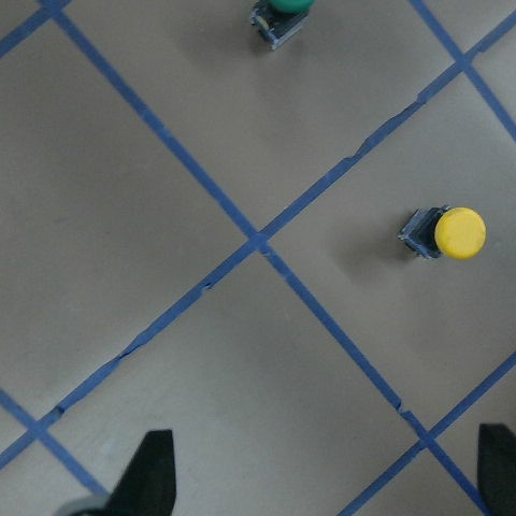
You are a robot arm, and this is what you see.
gripper has to go right for the yellow button? (Y/N) Y.
How far forward is the yellow button, measured from the fingertips along where the gripper points? Roughly is fine. I'd say 21 cm.
